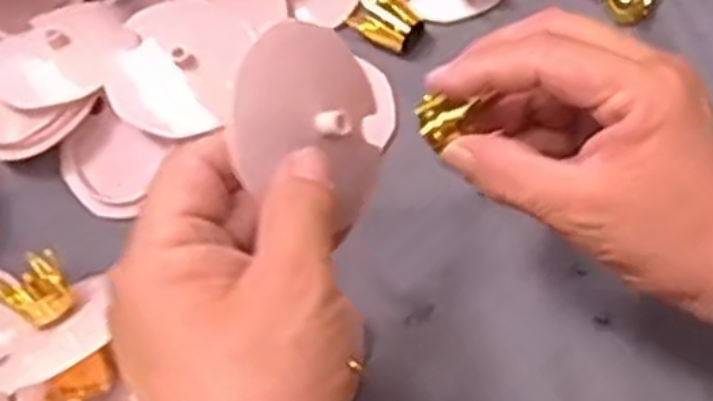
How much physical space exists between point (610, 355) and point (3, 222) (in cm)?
33.0

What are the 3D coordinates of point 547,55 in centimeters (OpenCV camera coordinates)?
(6.5, -5.0, 30.4)

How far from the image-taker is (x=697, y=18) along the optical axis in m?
0.472

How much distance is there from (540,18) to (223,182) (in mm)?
127

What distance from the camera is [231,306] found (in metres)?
0.283

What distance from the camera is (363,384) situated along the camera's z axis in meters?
0.439

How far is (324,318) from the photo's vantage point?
284mm

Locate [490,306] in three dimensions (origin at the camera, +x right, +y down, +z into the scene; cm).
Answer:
(6.5, 5.1, 43.6)

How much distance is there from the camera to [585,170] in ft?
0.993

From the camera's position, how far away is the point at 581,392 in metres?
0.410

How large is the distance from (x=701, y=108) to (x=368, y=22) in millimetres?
237

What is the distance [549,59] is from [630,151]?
42 millimetres

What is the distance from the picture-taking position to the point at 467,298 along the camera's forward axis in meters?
0.441

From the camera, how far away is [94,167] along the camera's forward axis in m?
0.519

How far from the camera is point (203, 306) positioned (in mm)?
283

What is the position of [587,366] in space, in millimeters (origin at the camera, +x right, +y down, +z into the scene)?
(106, 77, 414)
